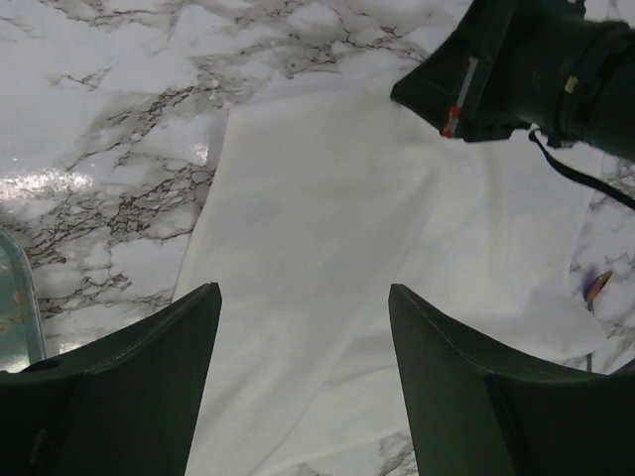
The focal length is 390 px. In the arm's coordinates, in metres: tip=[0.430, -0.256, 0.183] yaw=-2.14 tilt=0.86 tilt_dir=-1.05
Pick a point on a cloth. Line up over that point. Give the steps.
Cloth: at (340, 200)
Going straight down, the gripper lands at: (210, 243)
Gap right in the image ≈ 0.111 m
Gap up in the image ≈ 0.029 m
Image right, in the arm's axes = (cos(yaw), sin(yaw)) = (cos(-2.14), sin(-2.14)) = (-0.539, -0.842)
Image up, in the arm's axes = (-sin(yaw), cos(yaw)) = (0.842, -0.539)
Move = gap right × image right + gap up × image up = 0.111 × (-0.539, -0.842) + 0.029 × (0.842, -0.539) = (-0.035, -0.109) m
Goal = tip + move = (0.430, -0.256) + (-0.035, -0.109) = (0.395, -0.365) m
Distance to move = √((-0.035)² + (-0.109)²) = 0.114 m
Lined up before moving (within 0.02 m)? 0.114 ≥ 0.02, so no
